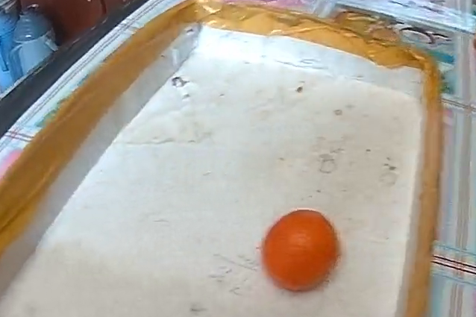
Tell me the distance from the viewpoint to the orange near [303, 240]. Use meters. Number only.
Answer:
0.188
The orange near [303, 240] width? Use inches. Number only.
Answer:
1.3
